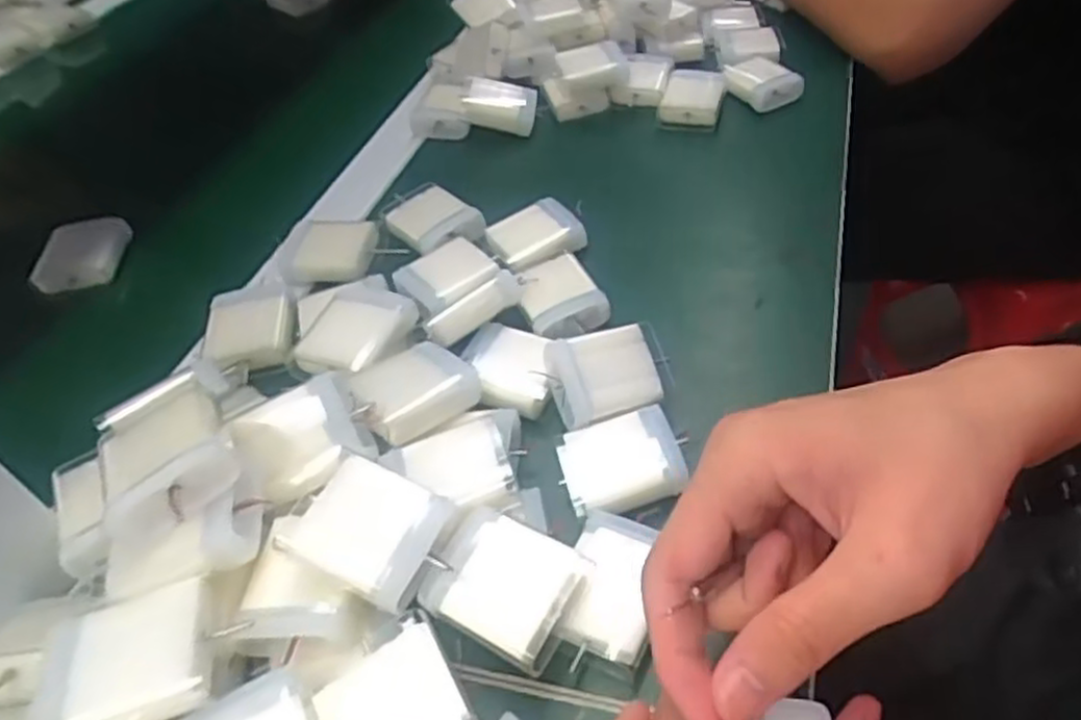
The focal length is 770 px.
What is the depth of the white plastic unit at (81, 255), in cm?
47.5
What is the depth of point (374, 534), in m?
0.270
